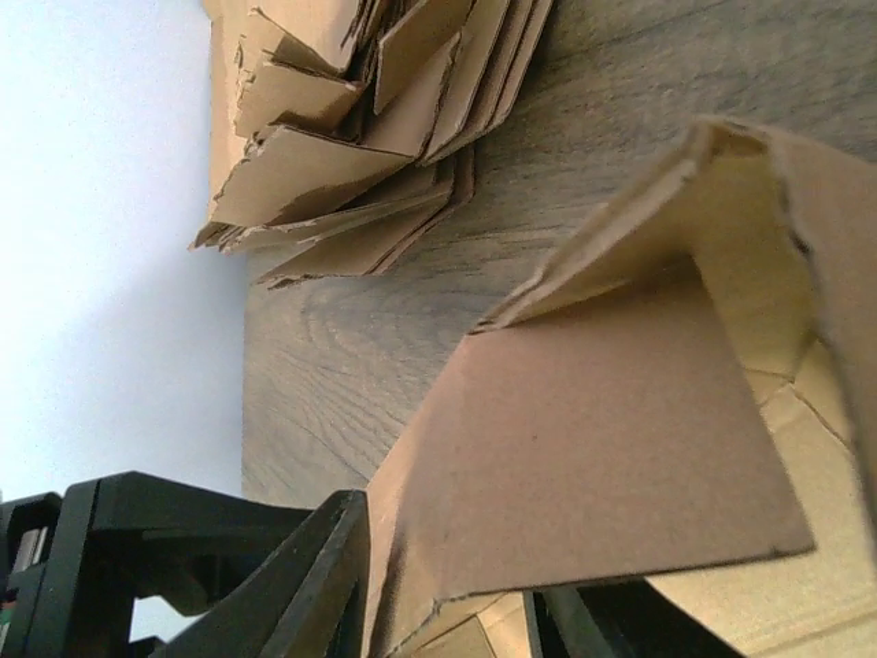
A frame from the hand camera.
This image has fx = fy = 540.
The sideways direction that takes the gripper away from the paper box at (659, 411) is left.
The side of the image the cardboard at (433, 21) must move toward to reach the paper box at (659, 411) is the right.
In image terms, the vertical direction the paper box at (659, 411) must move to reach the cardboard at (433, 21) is up.
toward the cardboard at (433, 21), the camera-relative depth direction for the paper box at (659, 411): farther
